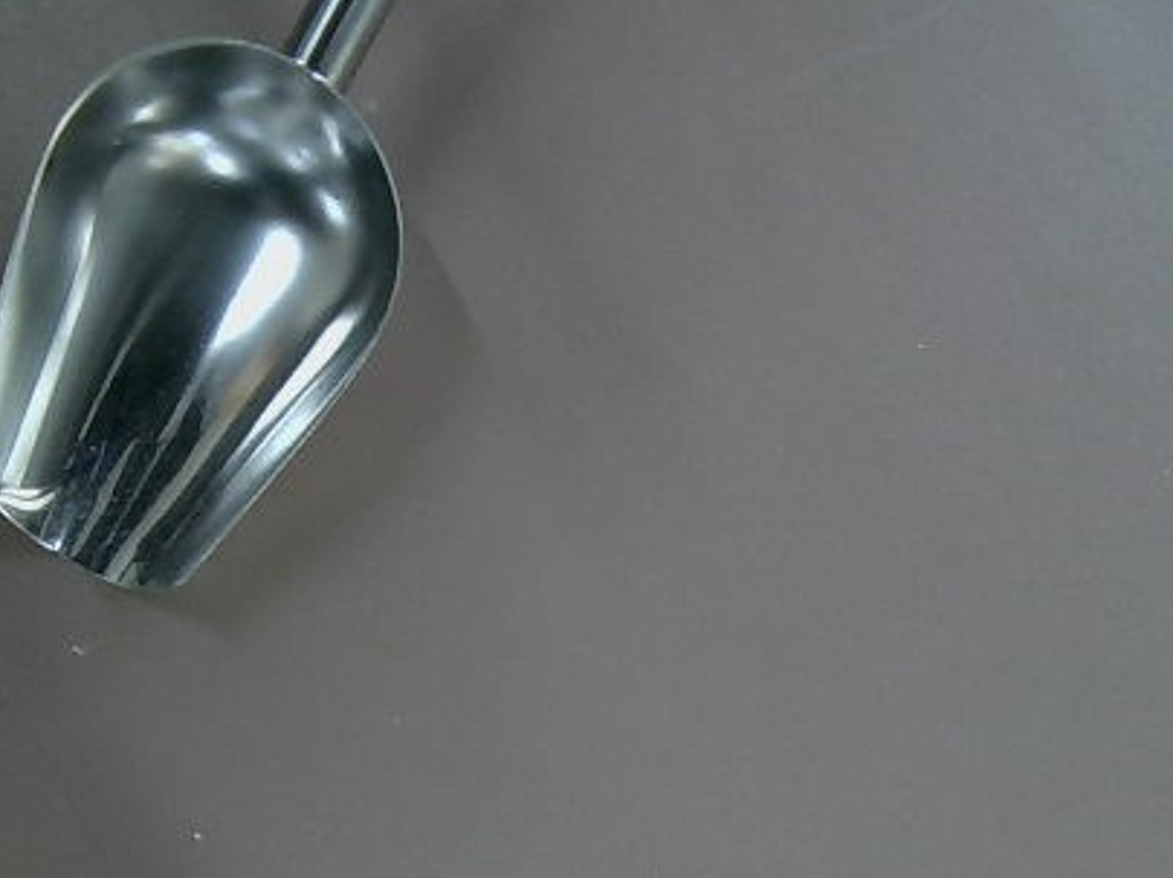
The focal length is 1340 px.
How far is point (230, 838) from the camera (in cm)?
38.2
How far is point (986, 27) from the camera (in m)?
0.394
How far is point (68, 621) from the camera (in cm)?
38.0
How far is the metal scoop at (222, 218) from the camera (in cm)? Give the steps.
True size ≈ 9.5 cm
Edges: (41, 162), (397, 273)
Size in the image = √((397 - 41)² + (273 - 162)²) = 373 px
Depth = focal length × true size / size in the image = 1340 × 9.5 / 373 = 34.1 cm
